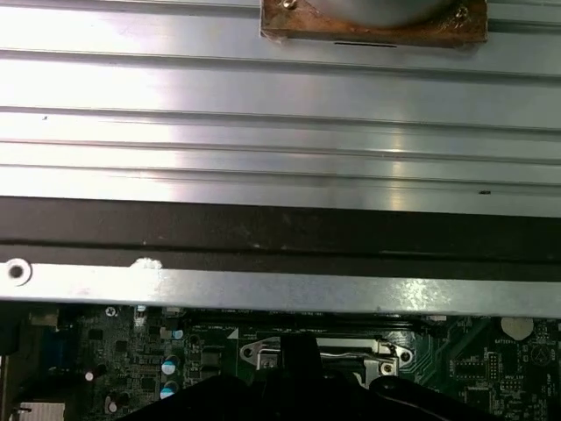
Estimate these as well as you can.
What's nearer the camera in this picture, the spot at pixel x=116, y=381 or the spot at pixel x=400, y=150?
The spot at pixel x=116, y=381
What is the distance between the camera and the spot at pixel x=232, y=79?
~24.2 centimetres
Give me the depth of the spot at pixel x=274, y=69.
~24.3 centimetres
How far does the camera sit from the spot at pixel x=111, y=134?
~24.1 centimetres
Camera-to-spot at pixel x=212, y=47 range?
~24.2 centimetres
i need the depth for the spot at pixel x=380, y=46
~24.5 centimetres
